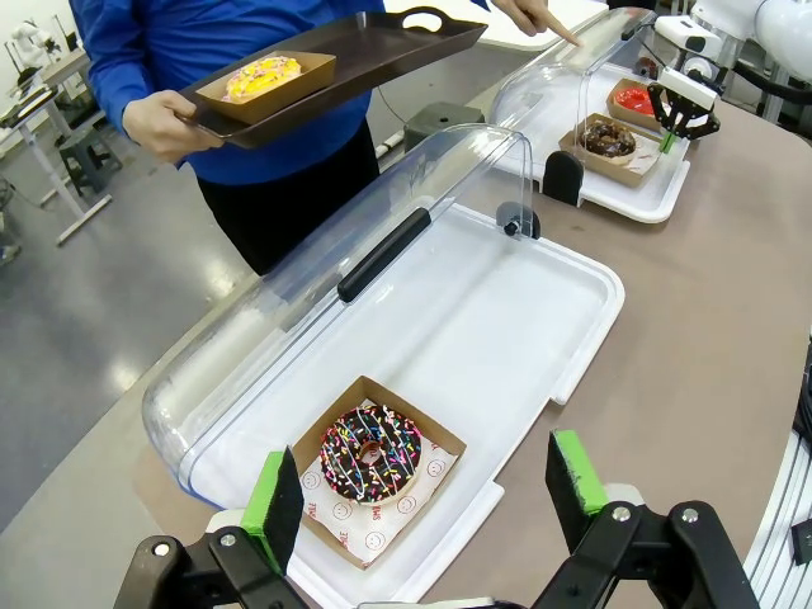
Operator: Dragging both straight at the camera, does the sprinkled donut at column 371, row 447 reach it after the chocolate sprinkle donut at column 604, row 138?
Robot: no
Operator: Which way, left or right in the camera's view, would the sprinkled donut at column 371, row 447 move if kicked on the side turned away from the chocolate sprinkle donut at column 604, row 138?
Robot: right
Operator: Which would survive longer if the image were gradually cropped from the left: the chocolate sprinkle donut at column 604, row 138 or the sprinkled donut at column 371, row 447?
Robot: the chocolate sprinkle donut
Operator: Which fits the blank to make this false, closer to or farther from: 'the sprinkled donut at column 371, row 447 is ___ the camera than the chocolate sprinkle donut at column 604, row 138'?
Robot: farther from
